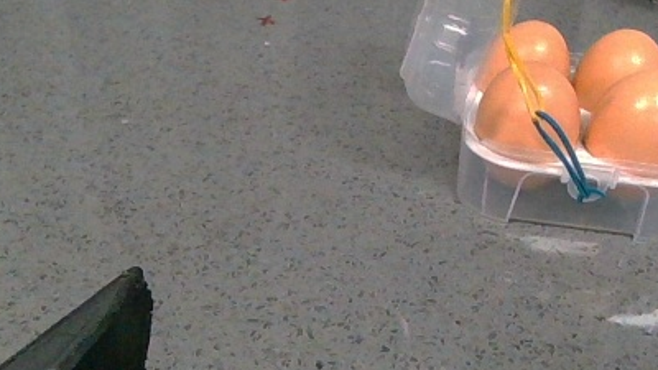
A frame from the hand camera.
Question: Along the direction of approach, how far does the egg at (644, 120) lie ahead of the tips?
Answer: 14.7 centimetres

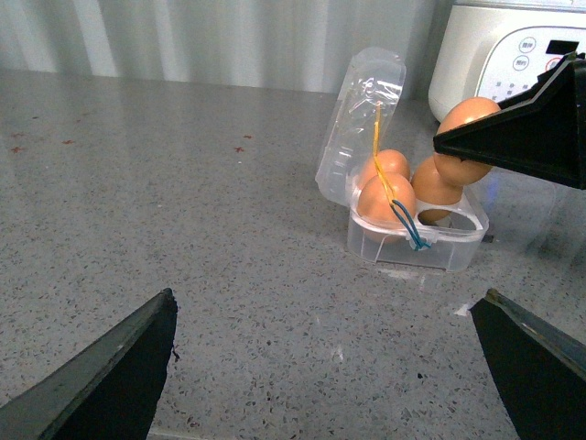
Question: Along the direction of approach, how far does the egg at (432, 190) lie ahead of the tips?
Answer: 18.7 centimetres

